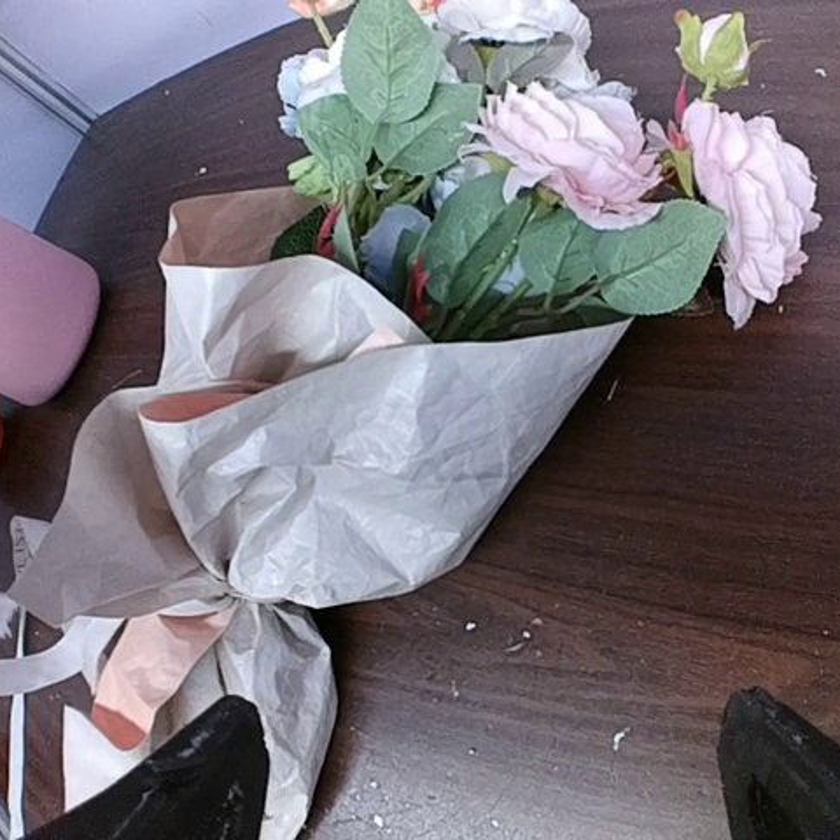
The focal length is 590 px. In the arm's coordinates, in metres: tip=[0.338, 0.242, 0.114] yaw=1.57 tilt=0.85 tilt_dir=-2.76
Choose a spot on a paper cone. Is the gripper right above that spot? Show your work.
Paper cone: pixel (352, 455)
Going straight down, the gripper lands at: (612, 682)
Offset right in the image: about -0.056 m
Offset up in the image: about 0.068 m
Image right, in the arm's axes = (cos(yaw), sin(yaw)) = (cos(1.57), sin(1.57)) = (0.001, 1.000)
Image up, in the arm's axes = (-sin(yaw), cos(yaw)) = (-1.000, 0.001)
Move = offset right * image right + offset up * image up = -0.056 * (0.001, 1.000) + 0.068 * (-1.000, 0.001) = (-0.068, -0.056) m
Target = tip + move = (0.338, 0.242) + (-0.068, -0.056) = (0.270, 0.186) m
Distance to move = sqrt((-0.068)^2 + (-0.056)^2) = 0.088 m
Lined up (within 0.02 m)? 0.088 >= 0.02, so no
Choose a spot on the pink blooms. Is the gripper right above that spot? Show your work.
Pink blooms: pixel (580, 158)
Going straight down, the gripper lands at: (612, 682)
Offset right in the image: about 0.020 m (as if seen from straight overhead; perspective puts the point's pixel left of the landing spot)
Offset up in the image: about 0.150 m
Image right, in the arm's axes = (cos(yaw), sin(yaw)) = (cos(1.57), sin(1.57)) = (0.001, 1.000)
Image up, in the arm's axes = (-sin(yaw), cos(yaw)) = (-1.000, 0.001)
Move = offset right * image right + offset up * image up = 0.020 * (0.001, 1.000) + 0.150 * (-1.000, 0.001) = (-0.150, 0.020) m
Target = tip + move = (0.338, 0.242) + (-0.150, 0.020) = (0.188, 0.262) m
Distance to move = sqrt((-0.150)^2 + 0.020^2) = 0.151 m
Lined up (within 0.02 m)? 0.151 >= 0.02, so no
